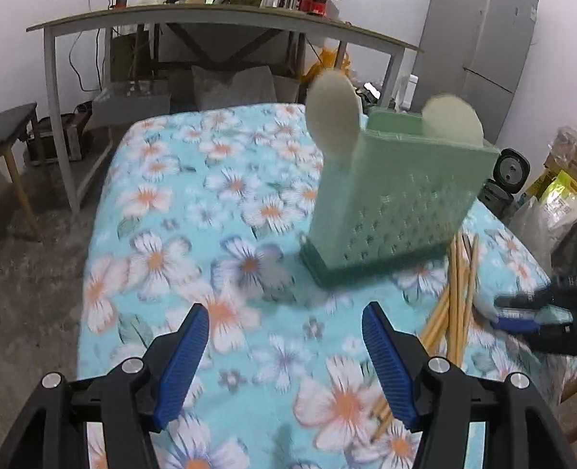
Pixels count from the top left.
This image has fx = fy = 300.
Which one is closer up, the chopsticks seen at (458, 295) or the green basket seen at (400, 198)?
the green basket
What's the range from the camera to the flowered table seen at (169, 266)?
229 mm
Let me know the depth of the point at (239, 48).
1452 mm
